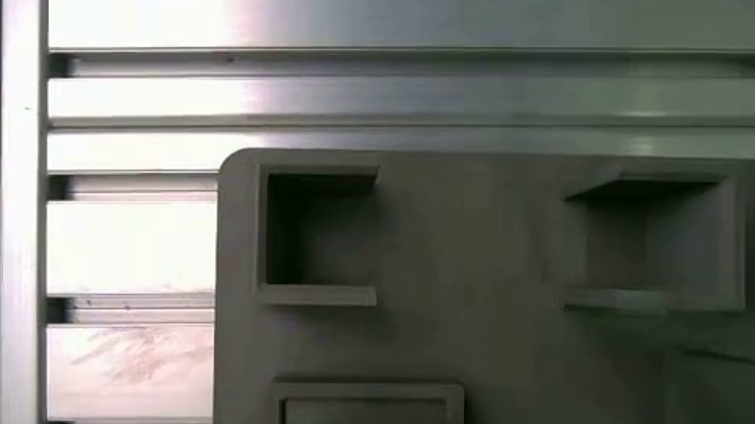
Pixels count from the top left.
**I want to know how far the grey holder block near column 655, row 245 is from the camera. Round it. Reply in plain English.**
The camera is separated from the grey holder block near column 655, row 245 by 0.19 m.

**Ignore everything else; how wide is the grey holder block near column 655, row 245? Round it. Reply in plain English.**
The estimated width of the grey holder block near column 655, row 245 is 0.05 m.

